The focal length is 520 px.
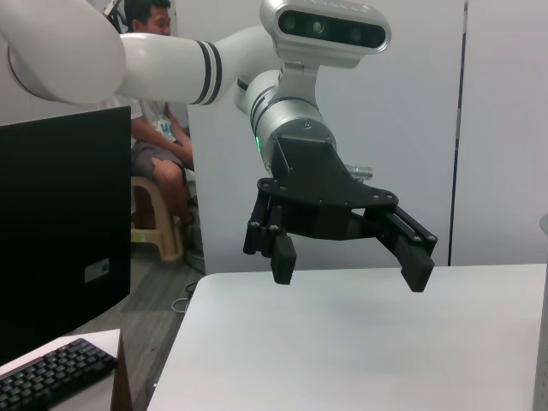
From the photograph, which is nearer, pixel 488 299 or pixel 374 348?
pixel 374 348

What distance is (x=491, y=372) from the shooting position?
53.9cm

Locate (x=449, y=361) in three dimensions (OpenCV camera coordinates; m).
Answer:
(0.182, 0.164, 0.560)

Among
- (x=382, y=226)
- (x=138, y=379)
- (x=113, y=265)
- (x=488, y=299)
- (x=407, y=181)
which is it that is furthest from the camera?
(x=138, y=379)

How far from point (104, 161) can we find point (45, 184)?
0.349ft

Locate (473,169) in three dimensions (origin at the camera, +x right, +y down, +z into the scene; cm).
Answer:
(28.6, -5.8, 76.8)

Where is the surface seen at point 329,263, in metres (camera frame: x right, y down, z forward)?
(0.082, 0.090, 0.849)

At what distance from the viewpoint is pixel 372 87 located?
73.1cm

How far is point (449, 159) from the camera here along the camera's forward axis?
0.765m

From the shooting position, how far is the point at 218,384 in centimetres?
54.6

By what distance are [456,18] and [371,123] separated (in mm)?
174

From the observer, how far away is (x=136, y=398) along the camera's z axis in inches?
66.38

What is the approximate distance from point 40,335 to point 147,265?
180.5 centimetres

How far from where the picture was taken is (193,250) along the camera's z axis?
267.1 cm

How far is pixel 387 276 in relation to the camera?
2.457ft

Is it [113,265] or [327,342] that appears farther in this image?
[113,265]

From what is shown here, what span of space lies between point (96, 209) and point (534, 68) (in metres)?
0.674

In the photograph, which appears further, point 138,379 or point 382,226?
point 138,379

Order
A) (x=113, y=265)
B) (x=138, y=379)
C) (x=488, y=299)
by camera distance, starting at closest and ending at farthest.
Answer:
(x=488, y=299), (x=113, y=265), (x=138, y=379)

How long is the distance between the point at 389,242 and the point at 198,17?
496 millimetres

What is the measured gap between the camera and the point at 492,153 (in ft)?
2.479

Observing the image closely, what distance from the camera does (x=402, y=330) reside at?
0.620 m

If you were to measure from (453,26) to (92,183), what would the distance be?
567 millimetres
